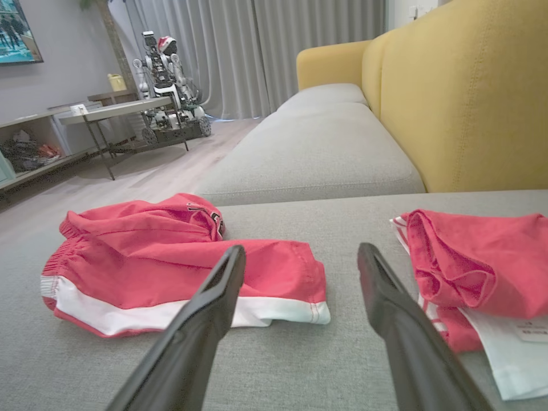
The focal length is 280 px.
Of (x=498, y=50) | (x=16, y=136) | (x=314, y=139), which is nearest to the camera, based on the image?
(x=498, y=50)

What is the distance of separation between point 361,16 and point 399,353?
3924 millimetres

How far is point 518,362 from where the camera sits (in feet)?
0.516

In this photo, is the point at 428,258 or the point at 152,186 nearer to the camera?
the point at 428,258

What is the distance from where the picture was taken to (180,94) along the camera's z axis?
2959 millimetres

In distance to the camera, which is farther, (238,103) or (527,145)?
(238,103)

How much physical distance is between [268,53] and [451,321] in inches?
154.10

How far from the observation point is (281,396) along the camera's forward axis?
0.593 feet

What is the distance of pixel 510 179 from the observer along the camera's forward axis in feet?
1.601

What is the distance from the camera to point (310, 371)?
7.54 inches

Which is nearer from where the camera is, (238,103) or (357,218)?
(357,218)

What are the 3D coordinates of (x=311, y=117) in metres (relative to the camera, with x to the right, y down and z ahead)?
(0.147, -0.341, 1.121)

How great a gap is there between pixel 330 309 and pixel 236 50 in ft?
13.080

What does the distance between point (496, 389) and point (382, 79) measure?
4.890ft

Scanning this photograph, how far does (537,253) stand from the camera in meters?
0.206

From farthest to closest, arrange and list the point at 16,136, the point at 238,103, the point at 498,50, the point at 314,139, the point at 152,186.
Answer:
the point at 238,103
the point at 16,136
the point at 152,186
the point at 314,139
the point at 498,50

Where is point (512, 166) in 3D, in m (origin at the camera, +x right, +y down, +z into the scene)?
(0.434, -0.073, 0.477)

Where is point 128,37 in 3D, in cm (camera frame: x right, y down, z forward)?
(-163.1, -189.1, 340.1)

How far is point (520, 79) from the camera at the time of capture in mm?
420

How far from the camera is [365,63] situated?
88.44 inches

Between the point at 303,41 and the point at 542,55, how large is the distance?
137.22 inches

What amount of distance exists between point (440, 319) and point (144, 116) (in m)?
3.348

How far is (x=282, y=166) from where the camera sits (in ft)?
2.285
